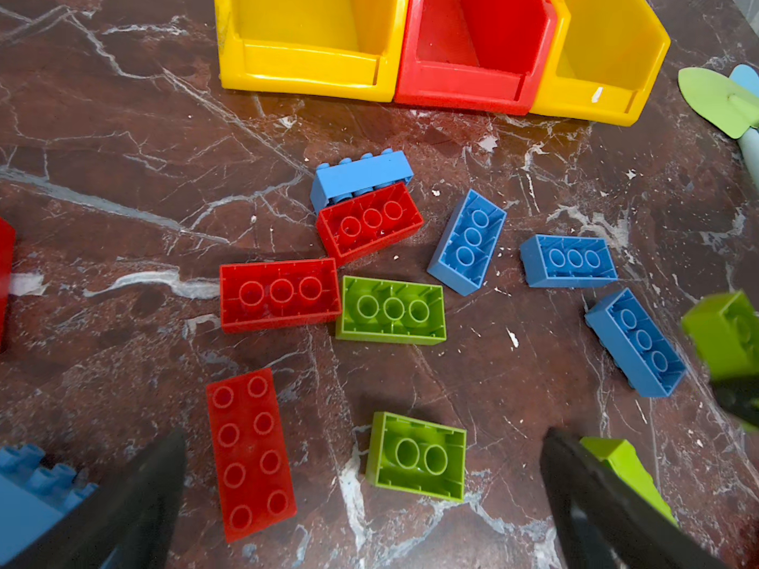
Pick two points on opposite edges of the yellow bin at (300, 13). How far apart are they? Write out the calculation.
Real size ≈ 12.0 cm
Edge pixels: (215, 13), (405, 13)
Size in the image = 405 - 215 = 190 px
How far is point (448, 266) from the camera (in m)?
0.233
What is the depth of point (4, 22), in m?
0.239
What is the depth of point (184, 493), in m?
0.174
